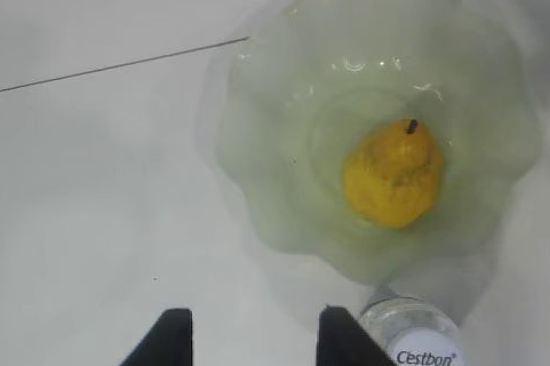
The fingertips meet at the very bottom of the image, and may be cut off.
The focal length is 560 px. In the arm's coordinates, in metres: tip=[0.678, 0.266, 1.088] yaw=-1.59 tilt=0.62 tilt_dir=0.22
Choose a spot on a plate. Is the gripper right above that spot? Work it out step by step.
Plate: at (272, 116)
Where the gripper would land: (318, 339)
Offset right in the picture ≈ -0.030 m
Offset up in the picture ≈ 0.170 m
Picture right, in the arm's axes = (cos(yaw), sin(yaw)) = (cos(-1.59), sin(-1.59)) = (-0.019, -1.000)
Picture up, in the arm's axes = (-sin(yaw), cos(yaw)) = (1.000, -0.019)
Move = offset right × picture right + offset up × picture up = -0.030 × (-0.019, -1.000) + 0.170 × (1.000, -0.019) = (0.171, 0.027) m
Target = tip + move = (0.678, 0.266) + (0.171, 0.027) = (0.849, 0.293) m
Length of the move = √(0.171² + 0.027²) = 0.173 m
Lined up (within 0.02 m)? 0.173 ≥ 0.02, so no
